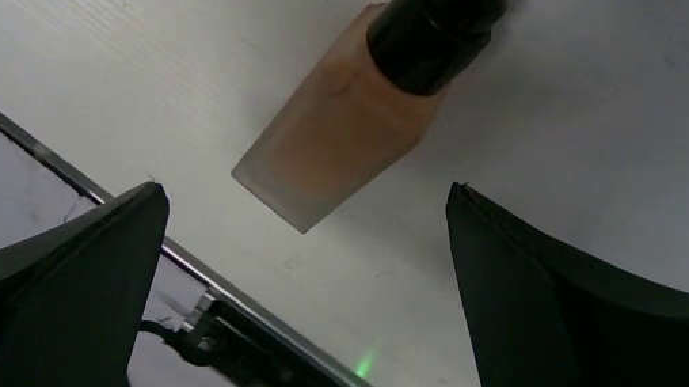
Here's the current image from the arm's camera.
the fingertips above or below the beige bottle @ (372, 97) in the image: below
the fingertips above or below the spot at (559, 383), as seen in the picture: above
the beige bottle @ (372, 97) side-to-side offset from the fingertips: 1.7cm to the right
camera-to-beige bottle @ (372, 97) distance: 12.8cm
